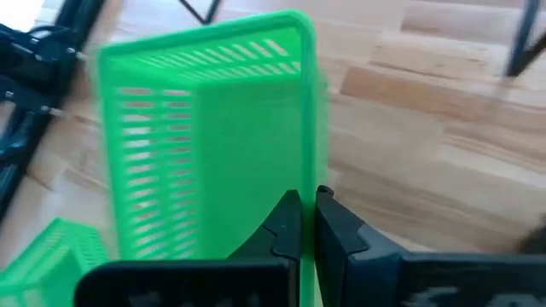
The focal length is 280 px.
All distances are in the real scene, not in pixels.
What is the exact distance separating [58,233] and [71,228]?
2.9cm

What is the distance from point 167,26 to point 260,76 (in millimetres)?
354

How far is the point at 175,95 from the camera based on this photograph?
17.1 centimetres

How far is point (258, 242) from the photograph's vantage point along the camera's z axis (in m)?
0.07

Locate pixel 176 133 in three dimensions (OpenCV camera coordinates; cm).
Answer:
(-6.3, -1.3, 17.2)

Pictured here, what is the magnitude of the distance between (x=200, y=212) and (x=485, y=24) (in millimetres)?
348

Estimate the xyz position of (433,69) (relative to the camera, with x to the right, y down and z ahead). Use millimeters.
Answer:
(171, -94, 304)

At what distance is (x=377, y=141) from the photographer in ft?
1.00

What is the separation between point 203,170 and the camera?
18.2cm

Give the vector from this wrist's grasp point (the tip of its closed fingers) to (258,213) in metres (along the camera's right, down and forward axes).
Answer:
(-0.023, 0.019, 0.067)

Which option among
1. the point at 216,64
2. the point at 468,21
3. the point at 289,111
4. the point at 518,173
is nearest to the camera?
the point at 216,64

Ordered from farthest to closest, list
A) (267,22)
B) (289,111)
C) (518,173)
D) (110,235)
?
(110,235), (518,173), (289,111), (267,22)

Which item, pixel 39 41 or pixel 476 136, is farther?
pixel 39 41

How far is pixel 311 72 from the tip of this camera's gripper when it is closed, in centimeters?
4.9

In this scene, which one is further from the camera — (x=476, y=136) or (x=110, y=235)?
(x=110, y=235)

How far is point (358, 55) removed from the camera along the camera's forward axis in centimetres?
33.3

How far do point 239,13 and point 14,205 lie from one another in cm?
49.2

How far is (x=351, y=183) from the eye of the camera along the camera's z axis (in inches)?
12.00

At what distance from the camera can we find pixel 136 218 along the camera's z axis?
0.15 metres

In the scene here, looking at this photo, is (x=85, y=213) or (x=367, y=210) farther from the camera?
(x=85, y=213)

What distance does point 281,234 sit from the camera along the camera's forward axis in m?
0.07

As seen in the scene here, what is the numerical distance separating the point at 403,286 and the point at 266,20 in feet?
0.32

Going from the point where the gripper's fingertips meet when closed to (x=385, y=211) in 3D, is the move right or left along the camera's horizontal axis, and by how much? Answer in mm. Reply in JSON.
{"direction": "right", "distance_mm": 101}

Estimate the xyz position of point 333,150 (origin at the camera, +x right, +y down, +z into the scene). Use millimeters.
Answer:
(64, -4, 318)

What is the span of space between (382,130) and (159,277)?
0.998ft

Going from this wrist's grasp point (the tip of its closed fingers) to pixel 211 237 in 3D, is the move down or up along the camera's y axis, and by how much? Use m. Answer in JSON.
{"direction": "down", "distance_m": 0.037}

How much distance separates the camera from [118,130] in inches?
5.65
